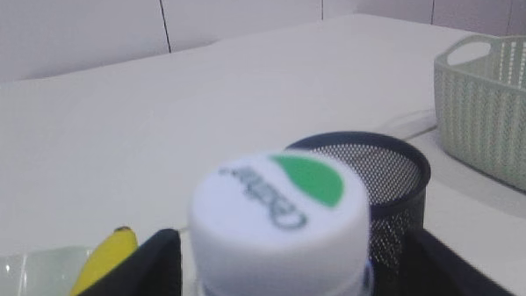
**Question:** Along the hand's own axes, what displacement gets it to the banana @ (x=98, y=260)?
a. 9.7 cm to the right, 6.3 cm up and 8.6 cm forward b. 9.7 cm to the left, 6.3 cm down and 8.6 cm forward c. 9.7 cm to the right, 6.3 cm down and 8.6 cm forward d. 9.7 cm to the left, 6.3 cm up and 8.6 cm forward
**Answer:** b. 9.7 cm to the left, 6.3 cm down and 8.6 cm forward

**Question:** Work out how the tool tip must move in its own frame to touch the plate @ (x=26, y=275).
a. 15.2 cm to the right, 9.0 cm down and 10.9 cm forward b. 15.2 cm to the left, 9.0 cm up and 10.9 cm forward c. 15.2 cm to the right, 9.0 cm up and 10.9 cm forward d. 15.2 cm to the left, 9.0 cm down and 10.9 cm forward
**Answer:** d. 15.2 cm to the left, 9.0 cm down and 10.9 cm forward

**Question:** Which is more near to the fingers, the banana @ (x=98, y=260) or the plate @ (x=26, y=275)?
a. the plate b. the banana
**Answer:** b. the banana

